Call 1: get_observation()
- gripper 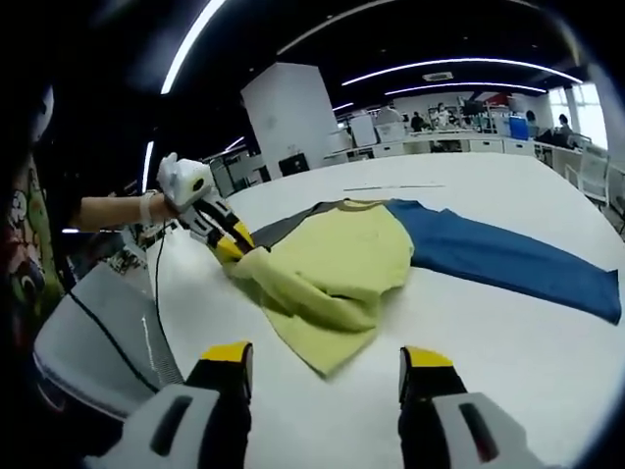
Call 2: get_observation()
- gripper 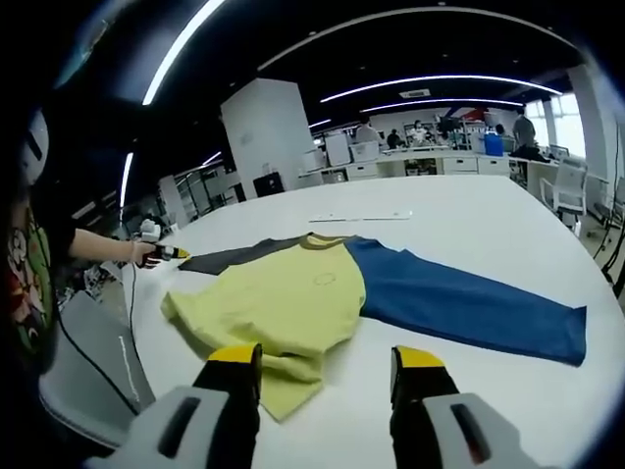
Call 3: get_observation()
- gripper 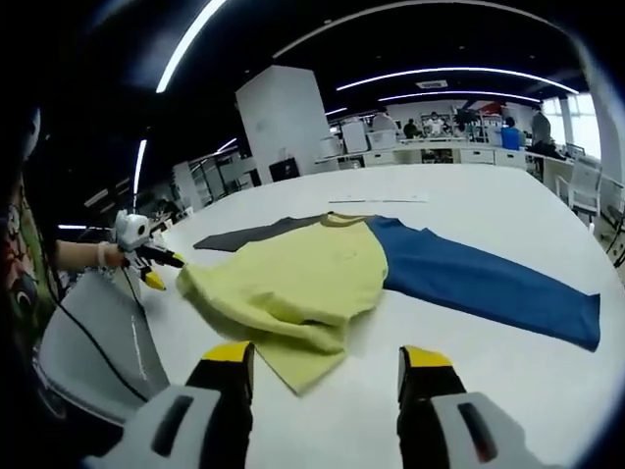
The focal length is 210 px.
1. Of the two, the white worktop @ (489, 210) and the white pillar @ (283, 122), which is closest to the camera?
the white worktop
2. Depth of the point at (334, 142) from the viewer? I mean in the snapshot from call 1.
2.57 metres
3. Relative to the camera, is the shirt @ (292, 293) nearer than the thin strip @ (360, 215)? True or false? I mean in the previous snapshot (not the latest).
true
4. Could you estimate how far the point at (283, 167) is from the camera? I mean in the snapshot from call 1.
2.93 metres
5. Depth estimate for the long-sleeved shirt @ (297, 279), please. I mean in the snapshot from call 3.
0.28 metres
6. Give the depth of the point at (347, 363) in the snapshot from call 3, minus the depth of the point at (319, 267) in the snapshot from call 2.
-0.20 metres
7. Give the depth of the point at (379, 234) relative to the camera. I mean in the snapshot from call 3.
0.34 metres
